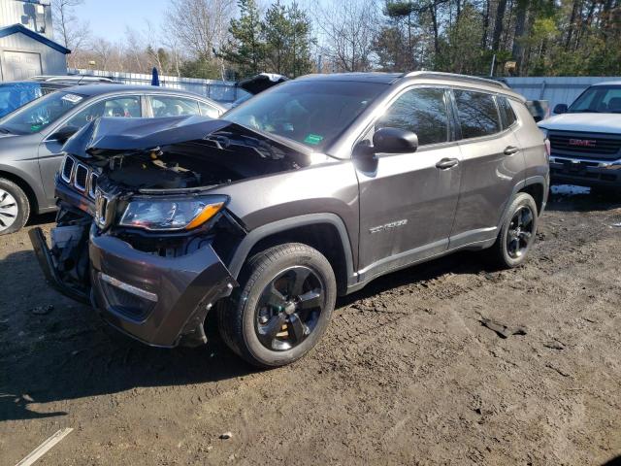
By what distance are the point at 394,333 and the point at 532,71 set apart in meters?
22.6

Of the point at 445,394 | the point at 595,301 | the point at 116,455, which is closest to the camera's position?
the point at 116,455

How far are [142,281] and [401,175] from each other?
1910 millimetres

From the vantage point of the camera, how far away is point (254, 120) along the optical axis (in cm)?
385

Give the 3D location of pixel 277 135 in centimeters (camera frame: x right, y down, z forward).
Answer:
(-24, -71, 347)

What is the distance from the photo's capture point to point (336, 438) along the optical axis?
250 cm

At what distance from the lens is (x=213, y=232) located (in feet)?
8.53

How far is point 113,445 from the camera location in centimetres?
240

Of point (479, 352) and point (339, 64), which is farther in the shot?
point (339, 64)

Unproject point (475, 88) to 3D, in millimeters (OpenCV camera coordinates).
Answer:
(1487, -1295, 4277)

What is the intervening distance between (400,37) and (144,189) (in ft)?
92.0

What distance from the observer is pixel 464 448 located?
2.46 m

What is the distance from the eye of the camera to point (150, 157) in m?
2.96

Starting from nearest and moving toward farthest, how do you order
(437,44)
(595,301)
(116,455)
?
(116,455), (595,301), (437,44)

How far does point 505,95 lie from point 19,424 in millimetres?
4669

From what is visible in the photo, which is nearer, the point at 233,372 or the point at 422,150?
the point at 233,372

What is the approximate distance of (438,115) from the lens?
387cm

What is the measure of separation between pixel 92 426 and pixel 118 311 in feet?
2.01

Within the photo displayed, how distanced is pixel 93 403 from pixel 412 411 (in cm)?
182

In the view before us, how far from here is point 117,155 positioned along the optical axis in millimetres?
2799

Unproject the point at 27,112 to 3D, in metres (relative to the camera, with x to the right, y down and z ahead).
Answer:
(-3.51, -1.50, 5.90)

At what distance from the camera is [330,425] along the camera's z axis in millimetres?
2588

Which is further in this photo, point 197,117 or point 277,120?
point 277,120
